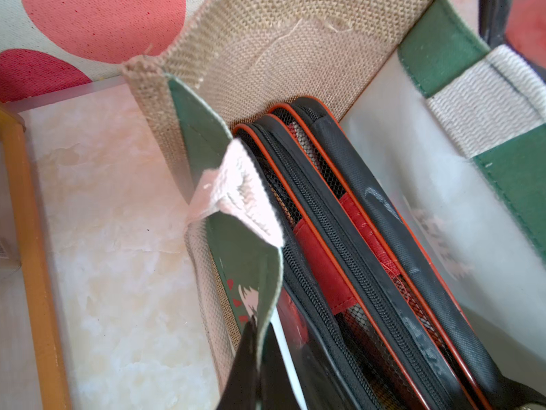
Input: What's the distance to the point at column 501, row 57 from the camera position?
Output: 10.4 cm.
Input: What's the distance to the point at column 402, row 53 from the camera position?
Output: 13.5 cm.
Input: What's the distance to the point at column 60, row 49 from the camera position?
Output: 28.6 cm.
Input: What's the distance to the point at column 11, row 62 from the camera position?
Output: 27.4 cm.
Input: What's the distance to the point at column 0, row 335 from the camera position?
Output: 23.0 cm.
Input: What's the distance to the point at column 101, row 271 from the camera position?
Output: 26.4 cm.
